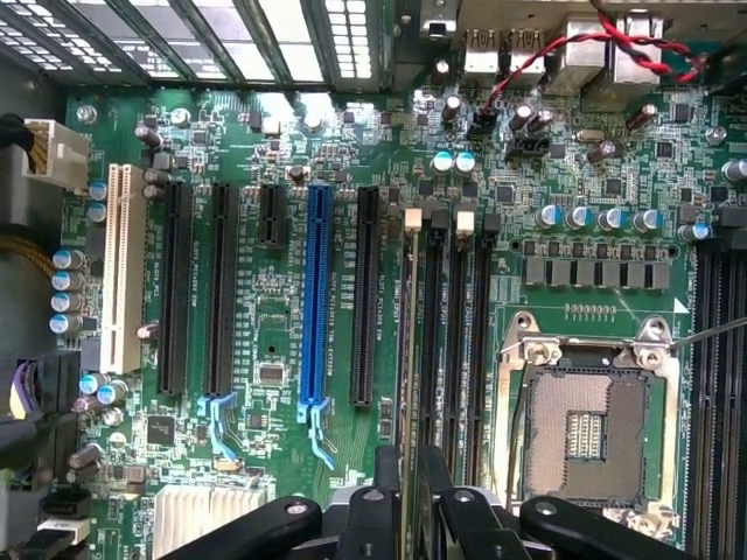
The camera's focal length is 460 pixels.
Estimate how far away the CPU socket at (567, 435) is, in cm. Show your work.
True size ≈ 5.0 cm
Edge pixels: (525, 434), (644, 438)
Apparent size = √((644 - 525)² + (438 - 434)²) = 119 px
Distance = focal length · true size / apparent size = 460 · 5.0 / 119 = 19.3 cm
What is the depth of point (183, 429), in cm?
20.0
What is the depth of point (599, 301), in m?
0.195
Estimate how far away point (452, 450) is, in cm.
19.4
